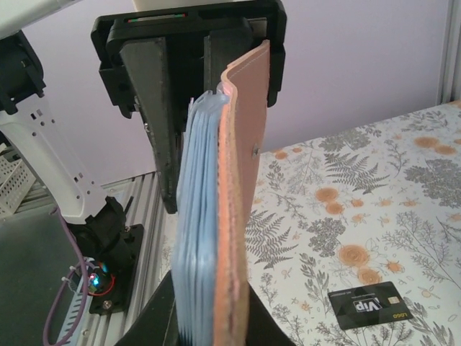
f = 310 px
For a straight-on approach to the black card, what lateral and vertical repositioning does the gripper need first, in centimetres? Roughly is fine.

Right 21 cm, down 25 cm

